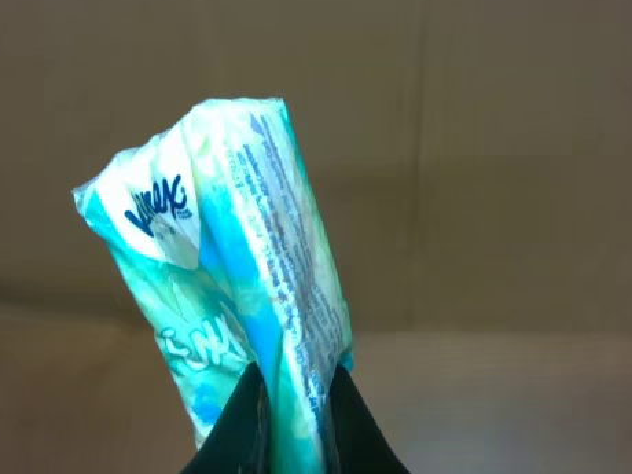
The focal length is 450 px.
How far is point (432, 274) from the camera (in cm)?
45.8
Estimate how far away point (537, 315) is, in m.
0.49
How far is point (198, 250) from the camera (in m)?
0.08
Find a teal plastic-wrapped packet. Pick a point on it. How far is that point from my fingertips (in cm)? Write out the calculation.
Where the fingertips would meet: pixel (302, 388), depth ≈ 9.5 cm
Teal plastic-wrapped packet: pixel (199, 206), depth ≈ 7.7 cm
Ahead = object depth - fingertip depth = 7.7 - 9.5 = -1.8 cm
Right of the fingertips ≈ -1.8 cm
Down from the fingertips ≈ -3.8 cm
Distance = √(ahead² + right² + down²) = √((-1.8)² + (-1.8)² + (-3.8)²) = 4.6 cm
